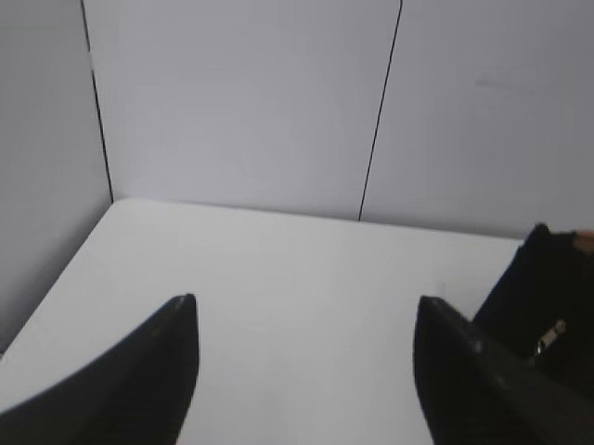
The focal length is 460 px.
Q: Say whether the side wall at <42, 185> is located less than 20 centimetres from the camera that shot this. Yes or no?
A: No.
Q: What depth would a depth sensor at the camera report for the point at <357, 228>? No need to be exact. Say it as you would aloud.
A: Sixty-eight centimetres.
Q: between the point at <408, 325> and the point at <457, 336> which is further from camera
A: The point at <408, 325>.
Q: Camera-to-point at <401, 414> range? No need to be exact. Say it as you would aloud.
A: Forty-four centimetres.
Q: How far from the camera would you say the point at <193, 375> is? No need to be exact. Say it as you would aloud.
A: Eleven centimetres.
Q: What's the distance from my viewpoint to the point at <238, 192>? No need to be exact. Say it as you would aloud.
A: Seventy-one centimetres.
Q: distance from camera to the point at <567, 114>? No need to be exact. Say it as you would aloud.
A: Sixty-two centimetres.
